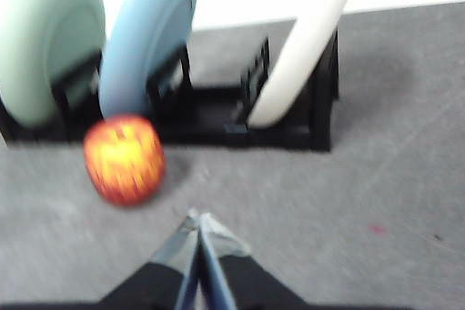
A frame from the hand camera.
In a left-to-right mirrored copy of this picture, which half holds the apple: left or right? Right
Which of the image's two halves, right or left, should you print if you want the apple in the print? Left
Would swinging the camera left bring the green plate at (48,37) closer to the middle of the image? Yes
